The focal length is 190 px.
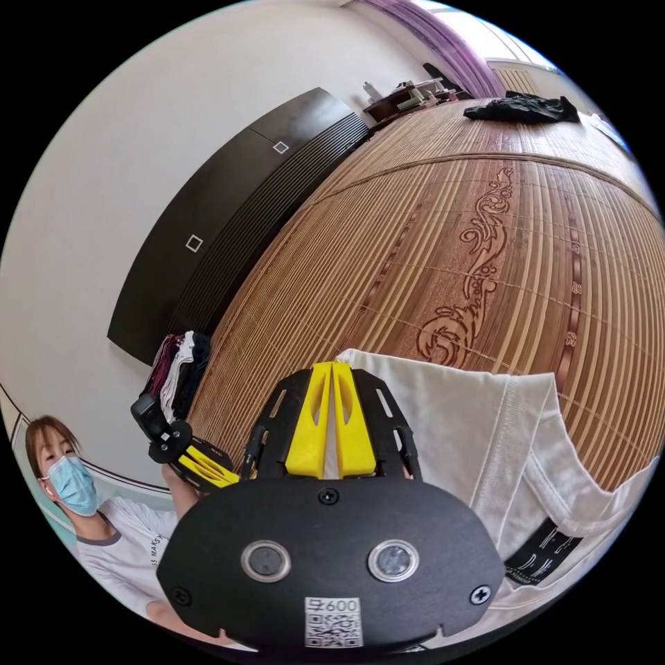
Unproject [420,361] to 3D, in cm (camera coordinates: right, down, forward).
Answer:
(8.9, 2.0, 17.7)

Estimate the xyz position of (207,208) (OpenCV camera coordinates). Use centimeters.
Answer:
(-75.5, -81.9, 89.5)

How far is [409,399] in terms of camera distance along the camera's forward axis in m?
0.159

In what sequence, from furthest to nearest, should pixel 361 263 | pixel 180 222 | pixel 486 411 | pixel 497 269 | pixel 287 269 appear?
pixel 180 222 → pixel 287 269 → pixel 361 263 → pixel 497 269 → pixel 486 411

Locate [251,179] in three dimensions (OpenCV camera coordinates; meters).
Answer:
(-0.505, -1.044, 0.938)

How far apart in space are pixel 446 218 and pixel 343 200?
380mm

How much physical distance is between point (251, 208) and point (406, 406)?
1.359 meters

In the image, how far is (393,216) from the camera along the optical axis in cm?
29.5

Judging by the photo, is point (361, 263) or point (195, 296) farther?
point (195, 296)

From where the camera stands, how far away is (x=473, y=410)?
11.4 centimetres

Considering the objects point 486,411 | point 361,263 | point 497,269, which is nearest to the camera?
point 486,411

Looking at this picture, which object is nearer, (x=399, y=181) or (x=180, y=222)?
(x=399, y=181)

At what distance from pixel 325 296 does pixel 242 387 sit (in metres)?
0.281

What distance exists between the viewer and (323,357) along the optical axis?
11.01 inches

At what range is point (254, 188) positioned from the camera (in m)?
0.971

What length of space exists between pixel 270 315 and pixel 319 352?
0.241 metres

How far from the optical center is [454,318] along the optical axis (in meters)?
0.166

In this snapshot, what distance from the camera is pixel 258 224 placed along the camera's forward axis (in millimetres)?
1069

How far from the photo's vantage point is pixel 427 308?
0.192 m

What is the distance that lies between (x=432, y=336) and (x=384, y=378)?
0.064m

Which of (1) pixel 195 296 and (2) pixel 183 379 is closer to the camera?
(2) pixel 183 379

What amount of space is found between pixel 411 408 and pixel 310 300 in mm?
272

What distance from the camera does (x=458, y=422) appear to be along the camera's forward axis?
0.396 ft
